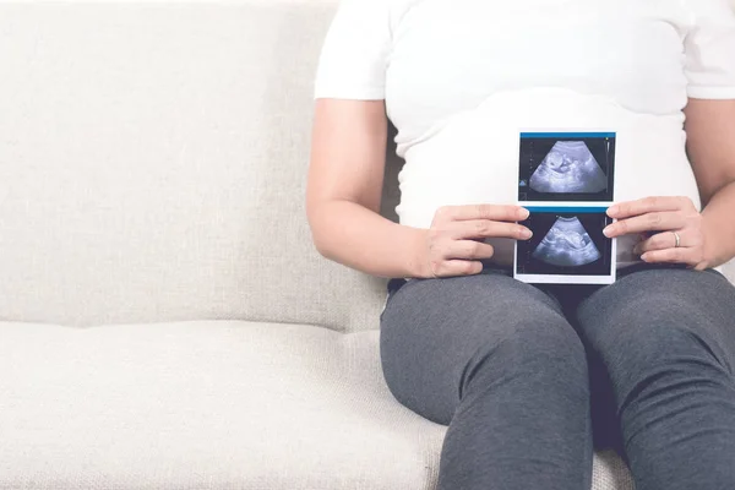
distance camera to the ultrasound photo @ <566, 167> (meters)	1.75
